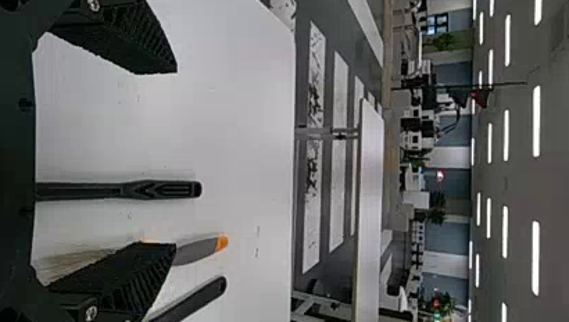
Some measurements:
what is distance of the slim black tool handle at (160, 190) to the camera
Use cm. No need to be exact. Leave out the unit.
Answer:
31
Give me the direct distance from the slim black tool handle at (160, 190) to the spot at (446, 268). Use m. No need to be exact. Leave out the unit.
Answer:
13.91
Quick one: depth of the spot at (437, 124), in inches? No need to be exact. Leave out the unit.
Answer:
372
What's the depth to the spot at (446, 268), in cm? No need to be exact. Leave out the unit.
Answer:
1183
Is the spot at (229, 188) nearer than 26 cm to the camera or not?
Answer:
no
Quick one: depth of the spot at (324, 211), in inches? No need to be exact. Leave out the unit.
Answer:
122
